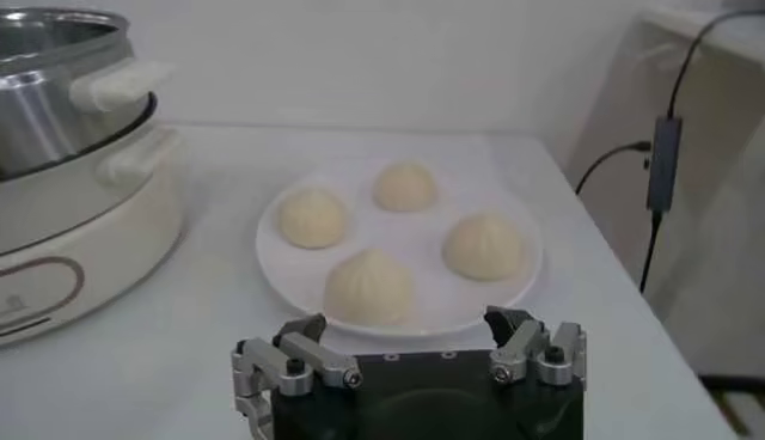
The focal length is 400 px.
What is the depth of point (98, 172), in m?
0.33
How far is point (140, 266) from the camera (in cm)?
39.8
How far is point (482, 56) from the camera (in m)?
0.65
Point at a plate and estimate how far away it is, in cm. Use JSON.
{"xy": [408, 234], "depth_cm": 49.0}
